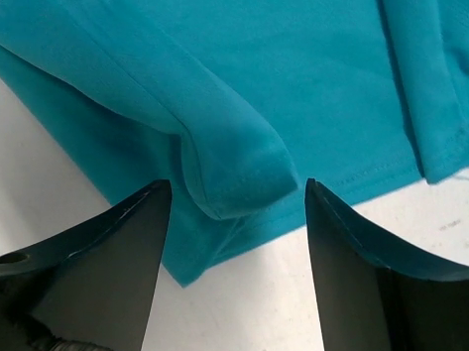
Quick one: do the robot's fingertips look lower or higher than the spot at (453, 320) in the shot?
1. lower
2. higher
2
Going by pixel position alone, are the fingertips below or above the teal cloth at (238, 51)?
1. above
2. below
2
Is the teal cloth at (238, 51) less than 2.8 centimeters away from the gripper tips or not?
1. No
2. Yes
1
